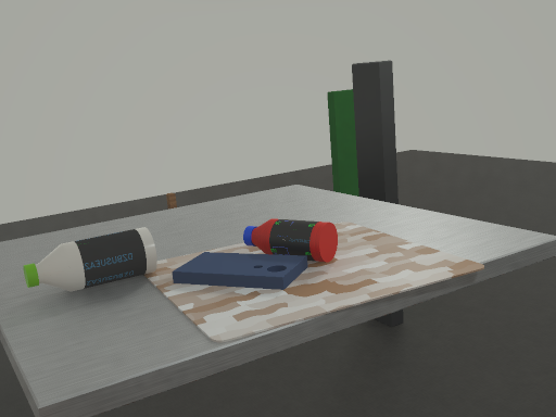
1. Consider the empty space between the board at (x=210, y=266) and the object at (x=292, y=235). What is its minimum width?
~7 mm
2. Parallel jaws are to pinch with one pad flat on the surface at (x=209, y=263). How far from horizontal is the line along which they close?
~90 deg
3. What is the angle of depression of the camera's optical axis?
~12 deg
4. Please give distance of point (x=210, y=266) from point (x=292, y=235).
~122 mm
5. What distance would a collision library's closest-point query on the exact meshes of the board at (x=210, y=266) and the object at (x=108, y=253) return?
~37 mm
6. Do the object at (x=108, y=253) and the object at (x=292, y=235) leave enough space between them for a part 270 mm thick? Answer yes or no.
no
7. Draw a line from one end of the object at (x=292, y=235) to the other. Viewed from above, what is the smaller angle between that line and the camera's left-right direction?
~32 deg
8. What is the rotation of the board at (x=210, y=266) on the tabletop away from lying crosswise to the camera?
~22 deg
